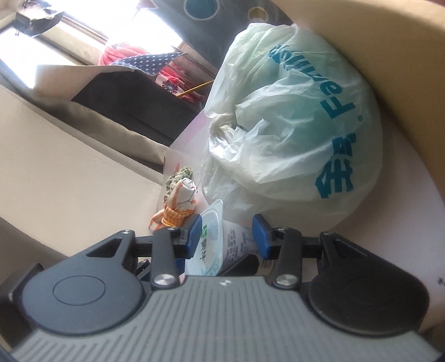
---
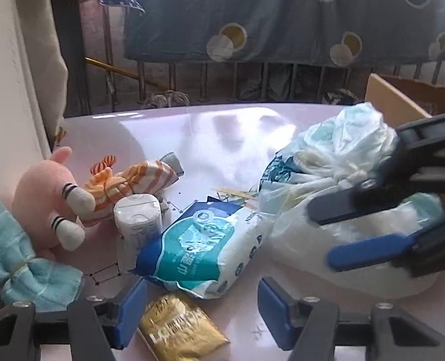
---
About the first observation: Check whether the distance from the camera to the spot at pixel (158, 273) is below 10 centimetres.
Yes.

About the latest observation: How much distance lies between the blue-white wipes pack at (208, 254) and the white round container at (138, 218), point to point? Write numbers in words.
Seven centimetres.

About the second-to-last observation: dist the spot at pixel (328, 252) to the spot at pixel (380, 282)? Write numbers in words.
Three centimetres.

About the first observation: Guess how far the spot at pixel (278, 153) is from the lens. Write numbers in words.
Thirteen centimetres.

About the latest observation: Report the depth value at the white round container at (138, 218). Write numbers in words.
Thirty centimetres.

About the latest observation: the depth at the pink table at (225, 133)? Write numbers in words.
Fifty-four centimetres.

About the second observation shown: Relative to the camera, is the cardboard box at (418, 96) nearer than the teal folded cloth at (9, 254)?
No.

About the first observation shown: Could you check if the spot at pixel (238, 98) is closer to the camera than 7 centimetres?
No.

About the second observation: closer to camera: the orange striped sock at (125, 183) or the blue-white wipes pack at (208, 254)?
The blue-white wipes pack.

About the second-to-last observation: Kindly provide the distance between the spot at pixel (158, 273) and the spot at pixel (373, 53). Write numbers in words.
Fourteen centimetres.

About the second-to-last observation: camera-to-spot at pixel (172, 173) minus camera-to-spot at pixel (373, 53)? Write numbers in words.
Forty-one centimetres.

